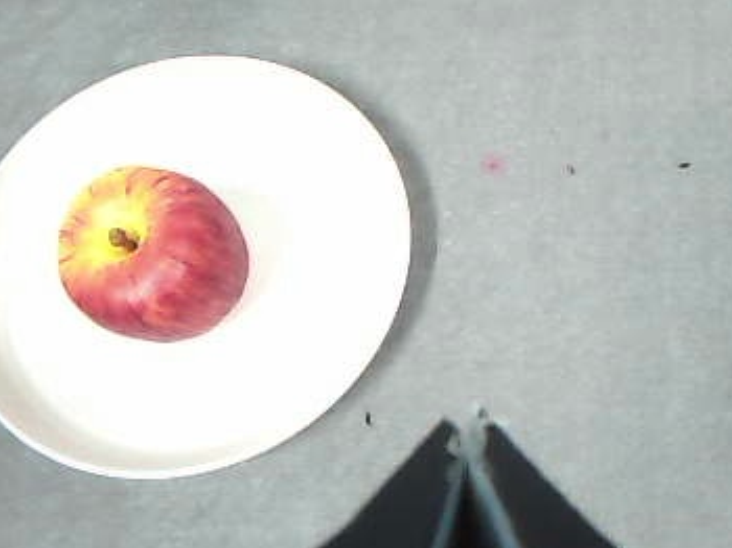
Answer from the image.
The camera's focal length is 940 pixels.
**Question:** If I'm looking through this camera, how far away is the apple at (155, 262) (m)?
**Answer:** ~0.369 m

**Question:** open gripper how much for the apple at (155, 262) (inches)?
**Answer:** ~2.9 in

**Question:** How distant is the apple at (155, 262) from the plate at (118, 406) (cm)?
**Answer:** ~8.2 cm

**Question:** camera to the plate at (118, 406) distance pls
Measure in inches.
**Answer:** ~16.2 in

